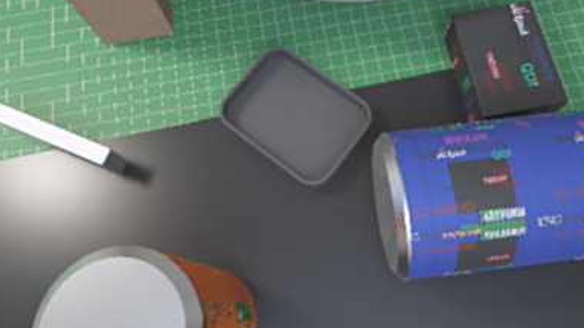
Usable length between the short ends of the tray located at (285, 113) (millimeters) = 77
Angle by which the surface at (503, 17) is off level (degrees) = 0
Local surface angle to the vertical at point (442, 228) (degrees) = 61
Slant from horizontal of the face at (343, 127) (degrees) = 0
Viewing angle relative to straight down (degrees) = 15
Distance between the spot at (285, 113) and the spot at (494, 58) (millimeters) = 128
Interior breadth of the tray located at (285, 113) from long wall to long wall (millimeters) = 58
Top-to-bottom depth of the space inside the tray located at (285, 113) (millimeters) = 11
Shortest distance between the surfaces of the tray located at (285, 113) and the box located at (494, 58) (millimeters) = 60
